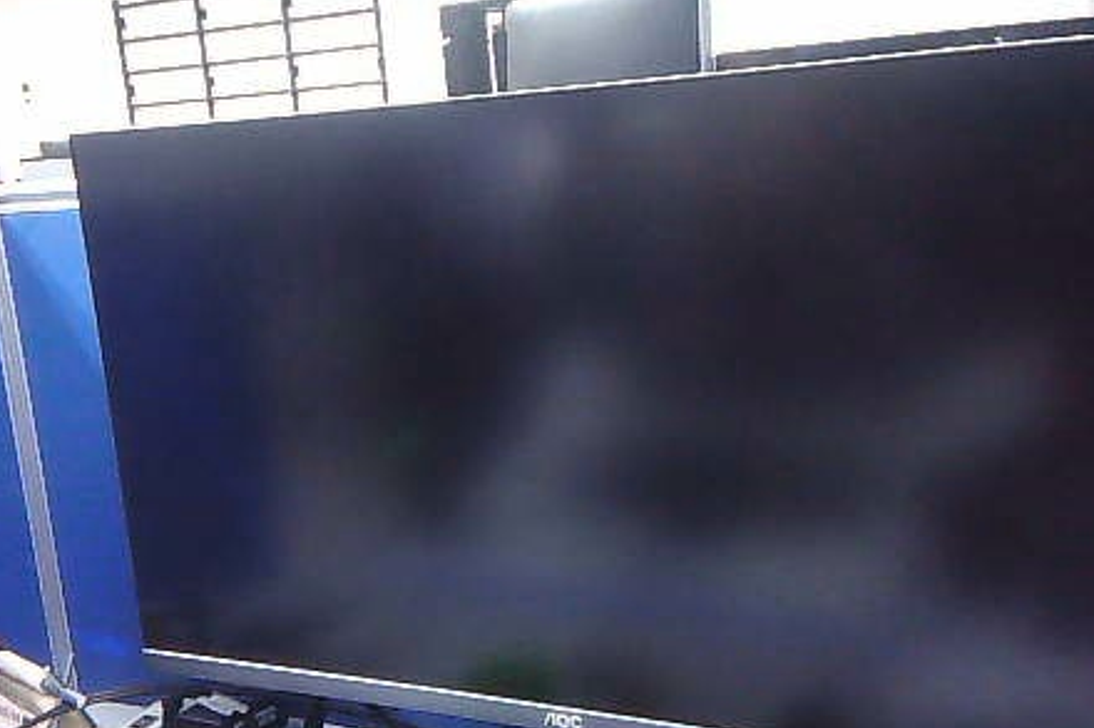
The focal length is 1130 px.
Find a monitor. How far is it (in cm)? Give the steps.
Pixel: (672, 416)
Opposite edges: (625, 714), (638, 85)
Apparent size = √((638 − 625)² + (714 − 85)²) = 629 px
Physical size ≈ 34.7 cm
Depth = focal length × physical size / apparent size = 1130 × 34.7 / 629 = 62.3 cm
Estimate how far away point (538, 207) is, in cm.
60.1
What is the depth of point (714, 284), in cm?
57.2
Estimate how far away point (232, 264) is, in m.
0.685
